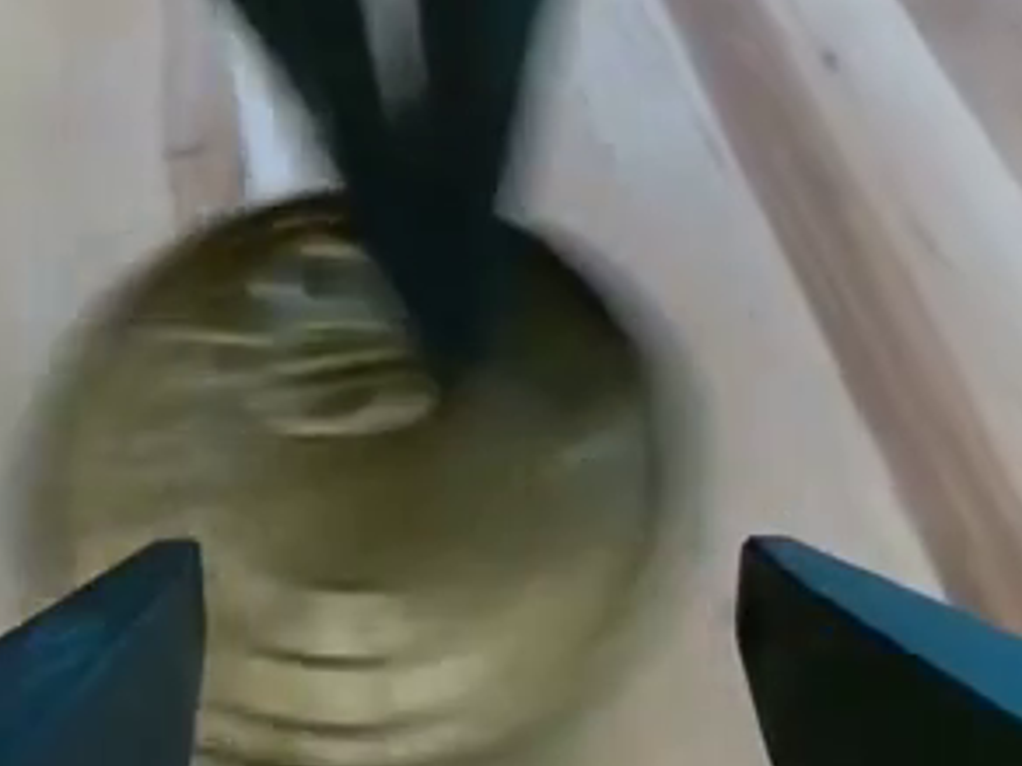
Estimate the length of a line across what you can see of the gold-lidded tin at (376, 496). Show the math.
Real size ~ 8.3 cm
Edge pixels: (146, 271), (579, 694)
Size in pixels = sqrt((579 - 146)**2 + (694 - 271)**2) = 605 px
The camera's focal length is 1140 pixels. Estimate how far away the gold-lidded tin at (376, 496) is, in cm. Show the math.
Distance from the camera = focal length * real size / size in pixels = 1140 * 8.3 / 605 = 15.6 cm
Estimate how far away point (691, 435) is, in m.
0.180
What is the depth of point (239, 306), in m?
0.160
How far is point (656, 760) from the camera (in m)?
0.155
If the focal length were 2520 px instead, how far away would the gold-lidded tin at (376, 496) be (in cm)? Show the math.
Distance from the camera = focal length * real size / size in pixels = 2520 * 8.3 / 605 = 34.6 cm
